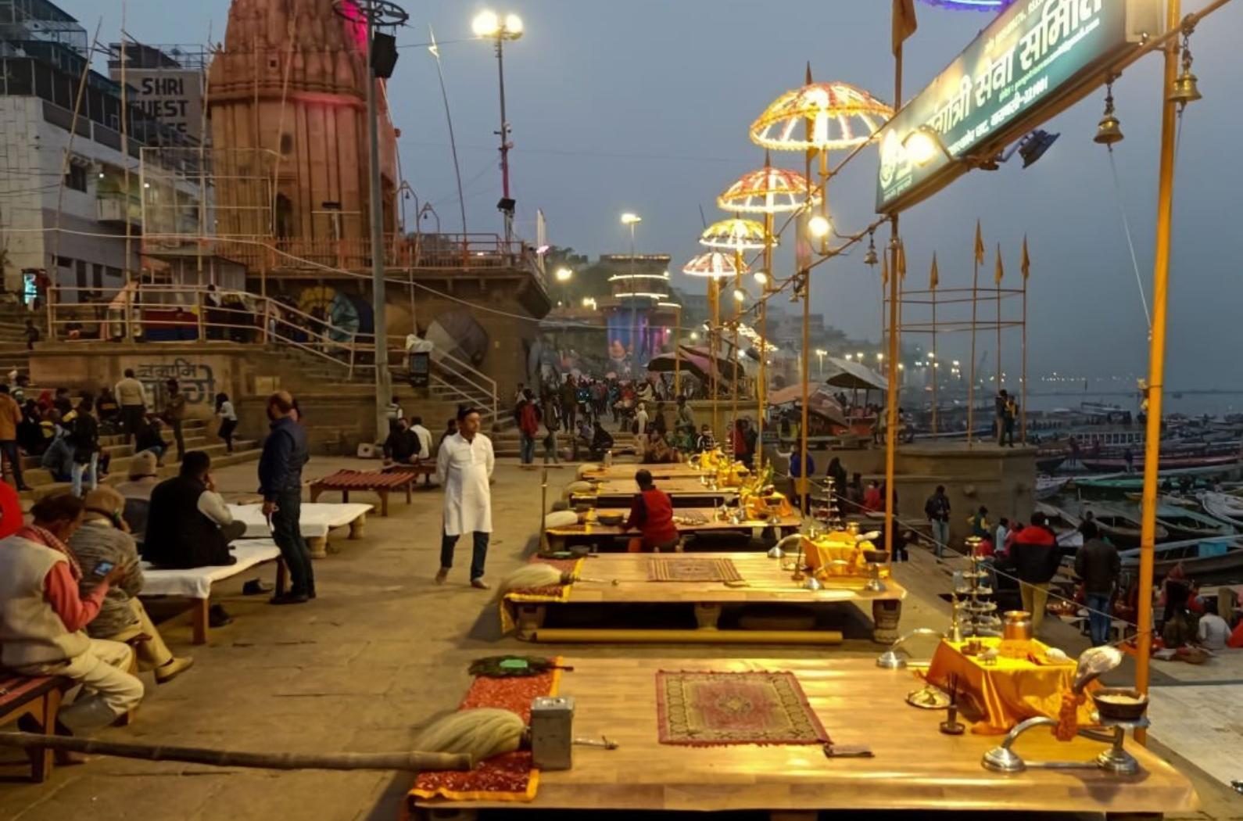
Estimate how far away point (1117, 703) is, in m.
3.805
